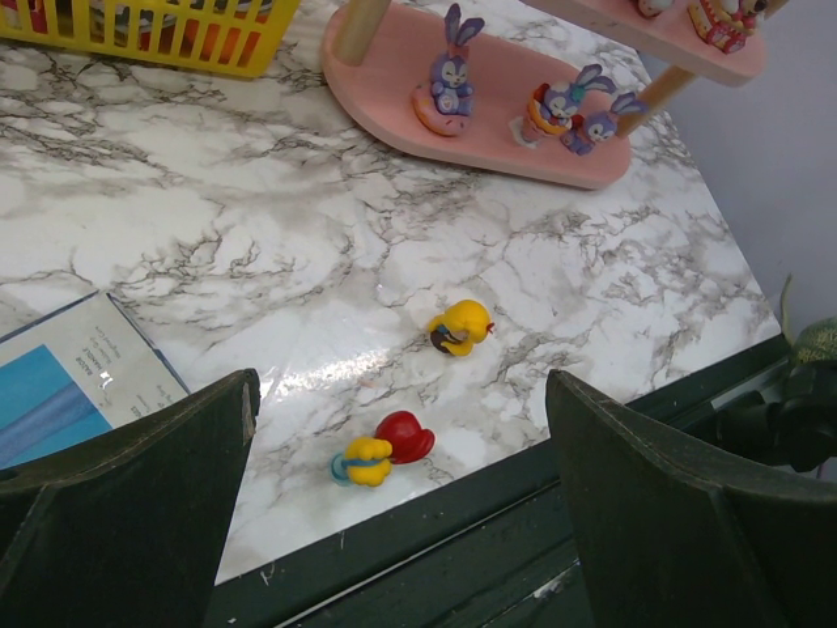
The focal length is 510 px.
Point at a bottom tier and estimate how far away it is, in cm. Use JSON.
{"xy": [373, 90], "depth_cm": 46.1}
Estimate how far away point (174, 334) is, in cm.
33.6
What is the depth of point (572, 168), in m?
0.562
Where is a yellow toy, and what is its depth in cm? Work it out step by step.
Position in the image: (463, 326)
Edge pixels: (445, 311), (475, 343)
Span in pixels = sqrt((475 - 445)^2 + (343 - 311)^2) = 44 px
Actual span ≈ 3.3 cm
Depth = focal length * actual span / span in pixels = 510 * 3.3 / 44 = 38.2 cm
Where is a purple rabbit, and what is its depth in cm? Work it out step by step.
Position in the image: (597, 130)
Edge pixels: (568, 148), (637, 101)
Span in pixels = sqrt((637 - 568)^2 + (148 - 101)^2) = 83 px
Actual span ≈ 8.3 cm
Depth = focal length * actual span / span in pixels = 510 * 8.3 / 83 = 51.0 cm
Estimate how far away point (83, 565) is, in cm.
7.4
